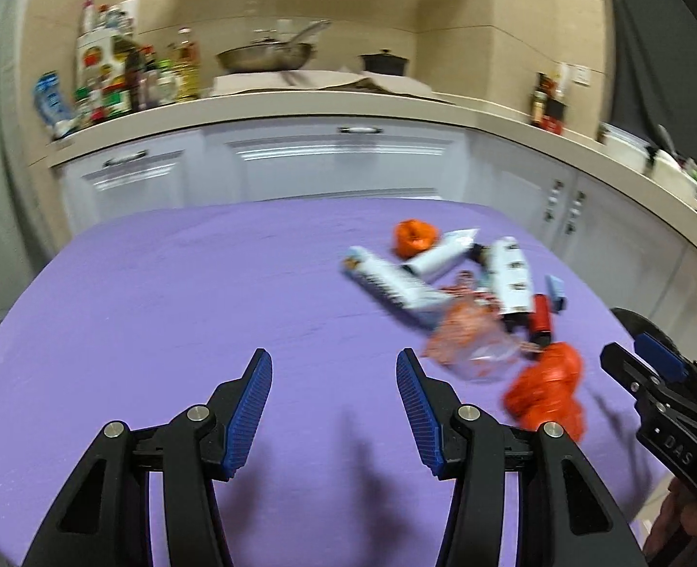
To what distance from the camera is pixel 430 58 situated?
1024 mm

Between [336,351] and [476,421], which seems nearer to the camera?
[476,421]

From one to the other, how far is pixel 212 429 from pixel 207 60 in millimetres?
1100

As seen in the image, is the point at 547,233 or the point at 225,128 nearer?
the point at 225,128

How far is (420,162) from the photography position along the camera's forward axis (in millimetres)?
838

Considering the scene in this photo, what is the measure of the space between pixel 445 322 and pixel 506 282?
0.324ft

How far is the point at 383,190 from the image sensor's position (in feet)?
2.78

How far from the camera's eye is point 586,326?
24.8 cm

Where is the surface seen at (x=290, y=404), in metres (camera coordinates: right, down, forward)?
(-0.037, 0.079, 0.181)

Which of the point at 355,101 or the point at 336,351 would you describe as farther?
the point at 355,101

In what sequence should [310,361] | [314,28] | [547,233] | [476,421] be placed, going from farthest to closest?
[547,233] > [314,28] > [310,361] > [476,421]

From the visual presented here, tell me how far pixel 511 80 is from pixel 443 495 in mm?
1258

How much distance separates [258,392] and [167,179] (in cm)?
69.6

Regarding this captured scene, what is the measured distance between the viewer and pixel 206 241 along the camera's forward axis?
342 millimetres

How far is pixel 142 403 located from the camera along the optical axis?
161mm

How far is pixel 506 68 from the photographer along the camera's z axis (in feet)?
2.56

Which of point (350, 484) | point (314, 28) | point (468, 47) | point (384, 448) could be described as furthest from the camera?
point (468, 47)

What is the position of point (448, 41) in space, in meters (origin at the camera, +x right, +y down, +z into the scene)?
(0.431, -1.001, 0.887)

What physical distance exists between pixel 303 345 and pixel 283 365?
2.4 cm

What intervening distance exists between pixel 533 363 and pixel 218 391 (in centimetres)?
24.1

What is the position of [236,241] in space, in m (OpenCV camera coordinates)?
(-0.136, -0.051, 0.344)

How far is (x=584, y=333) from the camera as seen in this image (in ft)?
0.79

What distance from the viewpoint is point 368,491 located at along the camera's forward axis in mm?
137
